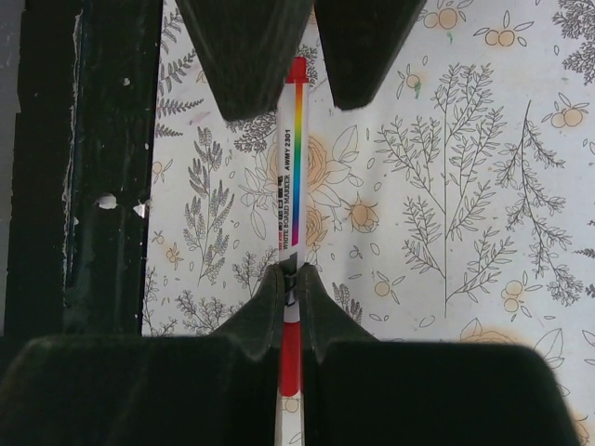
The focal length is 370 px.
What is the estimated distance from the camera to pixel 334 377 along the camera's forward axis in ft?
0.124

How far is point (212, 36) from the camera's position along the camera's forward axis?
0.249 feet

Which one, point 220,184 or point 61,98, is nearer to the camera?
point 220,184

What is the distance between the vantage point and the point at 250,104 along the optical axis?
79mm

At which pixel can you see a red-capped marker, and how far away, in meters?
[290,177], 0.125 meters

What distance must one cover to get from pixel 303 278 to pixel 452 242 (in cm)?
13.4

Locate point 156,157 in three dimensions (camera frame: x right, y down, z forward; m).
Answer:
(-0.102, -0.050, 0.263)

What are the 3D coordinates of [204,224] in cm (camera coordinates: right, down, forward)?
(-6.5, -0.2, 25.6)

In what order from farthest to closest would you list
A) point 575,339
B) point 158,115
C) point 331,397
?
point 158,115
point 575,339
point 331,397

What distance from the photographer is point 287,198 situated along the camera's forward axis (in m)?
0.128

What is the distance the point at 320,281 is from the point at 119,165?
0.700ft

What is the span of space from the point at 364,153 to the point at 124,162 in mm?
177

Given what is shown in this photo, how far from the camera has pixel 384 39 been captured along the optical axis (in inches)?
4.71

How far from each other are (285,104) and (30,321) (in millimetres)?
290

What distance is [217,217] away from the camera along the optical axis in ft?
0.832

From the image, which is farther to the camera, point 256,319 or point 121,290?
point 121,290

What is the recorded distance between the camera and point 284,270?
13.6cm

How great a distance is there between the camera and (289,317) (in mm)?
136
